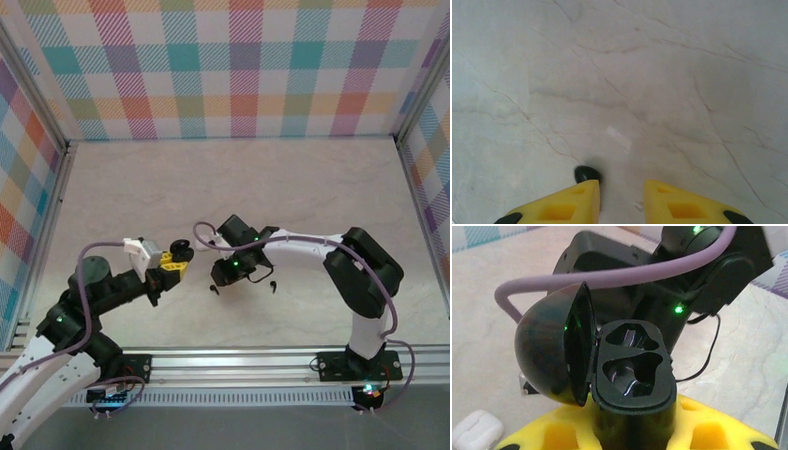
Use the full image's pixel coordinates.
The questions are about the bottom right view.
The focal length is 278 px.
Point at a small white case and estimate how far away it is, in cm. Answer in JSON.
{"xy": [477, 432], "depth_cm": 29.6}
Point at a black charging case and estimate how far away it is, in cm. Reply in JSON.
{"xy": [634, 384], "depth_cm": 7.3}
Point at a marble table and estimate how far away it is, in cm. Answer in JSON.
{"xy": [452, 349], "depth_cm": 40.4}
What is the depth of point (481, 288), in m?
0.526
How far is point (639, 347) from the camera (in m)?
0.092
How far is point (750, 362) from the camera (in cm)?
48.4
